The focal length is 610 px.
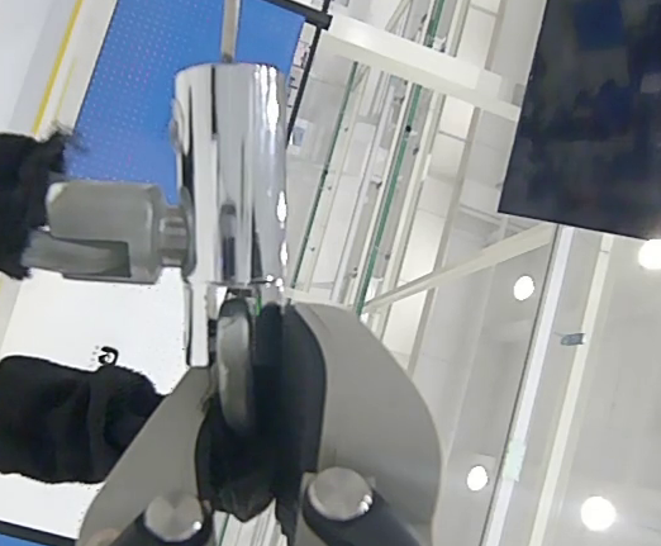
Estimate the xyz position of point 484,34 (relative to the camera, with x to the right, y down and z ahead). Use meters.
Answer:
(1.083, -1.645, 4.572)

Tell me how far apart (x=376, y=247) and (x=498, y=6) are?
1.912 metres

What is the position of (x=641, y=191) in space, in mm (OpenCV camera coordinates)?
(1431, -361, 2936)

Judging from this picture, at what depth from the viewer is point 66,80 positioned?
9.170 ft

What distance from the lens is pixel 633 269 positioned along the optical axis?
4.080 m

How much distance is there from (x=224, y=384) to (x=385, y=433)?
0.097 feet

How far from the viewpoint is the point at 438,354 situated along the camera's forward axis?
466.7cm

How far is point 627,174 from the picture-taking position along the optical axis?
297.6cm

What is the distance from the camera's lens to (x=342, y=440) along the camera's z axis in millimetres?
92

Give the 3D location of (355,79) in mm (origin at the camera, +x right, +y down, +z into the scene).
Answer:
(215, -1593, 5374)

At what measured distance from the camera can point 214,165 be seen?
0.103m

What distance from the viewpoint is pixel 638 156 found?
297.9cm

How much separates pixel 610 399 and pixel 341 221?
8.373 ft

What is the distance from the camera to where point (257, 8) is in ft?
9.505

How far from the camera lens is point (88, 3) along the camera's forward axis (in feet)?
9.183

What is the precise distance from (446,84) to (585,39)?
27.31 inches
